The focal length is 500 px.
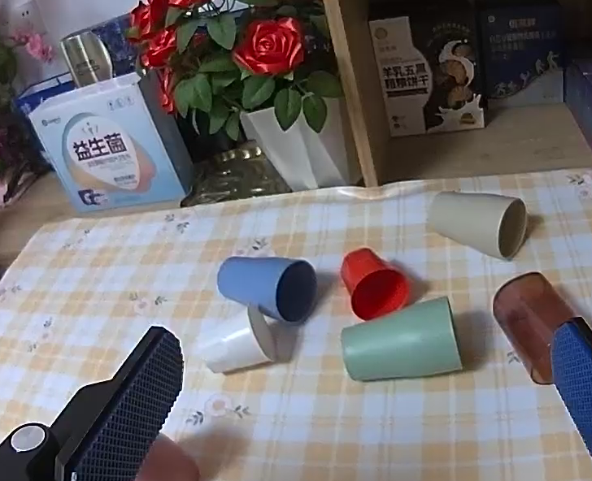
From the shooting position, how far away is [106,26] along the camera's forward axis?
2.673 feet

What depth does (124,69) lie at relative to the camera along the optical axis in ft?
2.842

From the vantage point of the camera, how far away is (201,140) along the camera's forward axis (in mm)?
951

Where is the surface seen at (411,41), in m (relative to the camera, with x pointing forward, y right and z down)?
(0.737, 0.178, -0.314)

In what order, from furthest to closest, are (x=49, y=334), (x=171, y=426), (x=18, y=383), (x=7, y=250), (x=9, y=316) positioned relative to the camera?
1. (x=7, y=250)
2. (x=9, y=316)
3. (x=49, y=334)
4. (x=18, y=383)
5. (x=171, y=426)

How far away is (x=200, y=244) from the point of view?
721 mm

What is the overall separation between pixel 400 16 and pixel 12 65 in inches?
38.27

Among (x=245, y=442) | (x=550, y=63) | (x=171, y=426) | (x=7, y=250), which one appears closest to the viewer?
(x=245, y=442)

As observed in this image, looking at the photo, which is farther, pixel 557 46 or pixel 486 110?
pixel 486 110

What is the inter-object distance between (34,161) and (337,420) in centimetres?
107.8

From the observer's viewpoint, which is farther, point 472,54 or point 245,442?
point 472,54

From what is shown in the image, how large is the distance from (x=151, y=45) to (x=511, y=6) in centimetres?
58.1

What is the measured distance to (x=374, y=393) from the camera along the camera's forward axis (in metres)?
0.458

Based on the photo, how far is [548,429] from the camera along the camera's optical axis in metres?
0.371

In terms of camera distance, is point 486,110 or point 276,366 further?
point 486,110

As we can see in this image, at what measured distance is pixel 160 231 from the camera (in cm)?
78.2

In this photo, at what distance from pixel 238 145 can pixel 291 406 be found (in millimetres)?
638

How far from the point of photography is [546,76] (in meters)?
0.786

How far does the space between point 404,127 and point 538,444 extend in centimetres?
60.7

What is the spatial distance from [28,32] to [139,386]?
1.140 metres

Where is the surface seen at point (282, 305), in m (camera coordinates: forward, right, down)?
(0.542, -0.015, 0.070)

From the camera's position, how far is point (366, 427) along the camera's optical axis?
0.432m

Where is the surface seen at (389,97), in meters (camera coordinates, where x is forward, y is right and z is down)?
(0.812, 0.154, -0.240)
